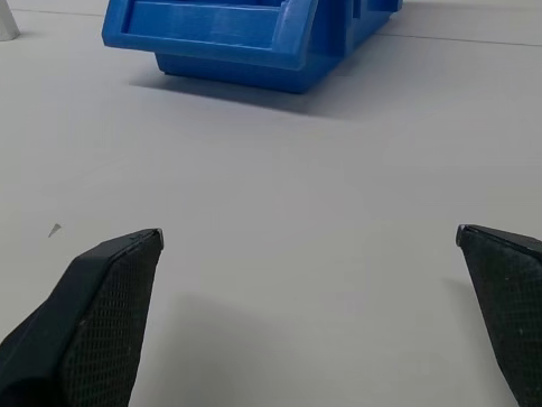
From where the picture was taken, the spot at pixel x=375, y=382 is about 0.10 metres away.
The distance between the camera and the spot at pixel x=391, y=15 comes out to 0.31 metres.
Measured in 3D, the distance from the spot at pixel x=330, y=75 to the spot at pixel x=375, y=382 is 0.18 metres.
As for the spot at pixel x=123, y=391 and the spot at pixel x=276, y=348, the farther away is the spot at pixel x=276, y=348.
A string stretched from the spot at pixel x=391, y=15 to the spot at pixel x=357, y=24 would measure 0.07 metres.
